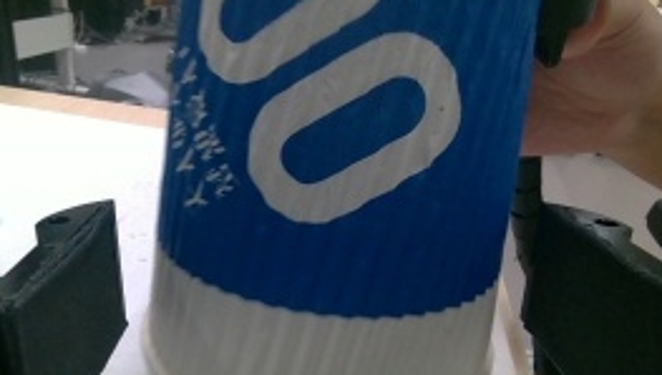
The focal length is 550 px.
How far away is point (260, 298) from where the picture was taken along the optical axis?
80 mm

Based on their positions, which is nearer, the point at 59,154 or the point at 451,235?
the point at 451,235

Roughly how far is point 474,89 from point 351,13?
0.021m

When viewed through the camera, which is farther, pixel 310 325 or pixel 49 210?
pixel 49 210

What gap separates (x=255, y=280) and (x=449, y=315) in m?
0.031

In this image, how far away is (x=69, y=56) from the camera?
8.592 ft

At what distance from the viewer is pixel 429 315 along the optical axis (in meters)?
0.084

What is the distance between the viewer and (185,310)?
85 millimetres

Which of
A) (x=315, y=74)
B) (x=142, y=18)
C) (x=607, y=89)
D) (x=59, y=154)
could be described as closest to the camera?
(x=315, y=74)

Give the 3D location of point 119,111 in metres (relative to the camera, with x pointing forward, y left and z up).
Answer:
(0.552, 0.219, 0.078)

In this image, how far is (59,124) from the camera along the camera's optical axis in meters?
0.491

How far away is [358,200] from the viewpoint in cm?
7.8

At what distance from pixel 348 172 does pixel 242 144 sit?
1.6 cm

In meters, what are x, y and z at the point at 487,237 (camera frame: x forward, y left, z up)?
(0.088, -0.024, -0.008)

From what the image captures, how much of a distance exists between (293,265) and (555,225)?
50 mm

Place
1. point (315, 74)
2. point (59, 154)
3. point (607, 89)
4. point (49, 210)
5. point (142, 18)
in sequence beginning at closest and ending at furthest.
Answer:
point (315, 74) < point (607, 89) < point (49, 210) < point (59, 154) < point (142, 18)

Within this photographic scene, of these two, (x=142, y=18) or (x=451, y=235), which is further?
(x=142, y=18)

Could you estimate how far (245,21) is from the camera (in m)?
0.075

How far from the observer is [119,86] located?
2006 millimetres

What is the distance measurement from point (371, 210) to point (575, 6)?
52mm

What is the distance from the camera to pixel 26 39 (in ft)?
7.374

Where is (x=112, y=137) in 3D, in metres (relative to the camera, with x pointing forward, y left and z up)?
(0.478, 0.197, 0.045)

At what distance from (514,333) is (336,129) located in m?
0.256
